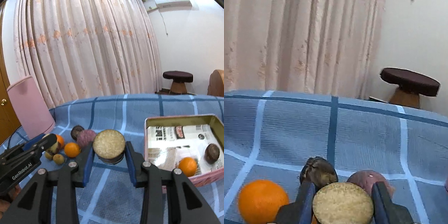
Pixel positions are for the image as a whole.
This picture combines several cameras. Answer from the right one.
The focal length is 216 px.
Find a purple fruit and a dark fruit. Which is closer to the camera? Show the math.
Purple fruit: pixel (367, 179), depth ≈ 19.2 cm
Dark fruit: pixel (319, 168), depth ≈ 22.2 cm
Depths: 19.2 < 22.2
Closer to the camera: purple fruit
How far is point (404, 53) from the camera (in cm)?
237.6
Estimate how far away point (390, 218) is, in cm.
8.5
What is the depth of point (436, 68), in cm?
226.8
